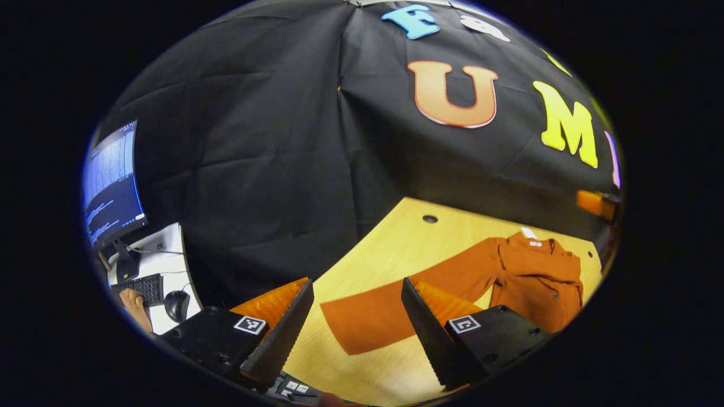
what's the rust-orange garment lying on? It's lying on a light wooden table.
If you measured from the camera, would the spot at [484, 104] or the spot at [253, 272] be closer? the spot at [484, 104]
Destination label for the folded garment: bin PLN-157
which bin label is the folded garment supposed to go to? PLN-157
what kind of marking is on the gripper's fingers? Each side has a square black-and-white tag that looks like a fiducial marker.
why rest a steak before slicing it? So it keeps more of its juices
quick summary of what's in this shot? A fisheye view from a gripper over a wooden table with a rust-orange garment on it, with a black curtain and colorful letters behind and a computer desk off to the left.
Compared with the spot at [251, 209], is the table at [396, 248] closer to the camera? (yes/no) yes
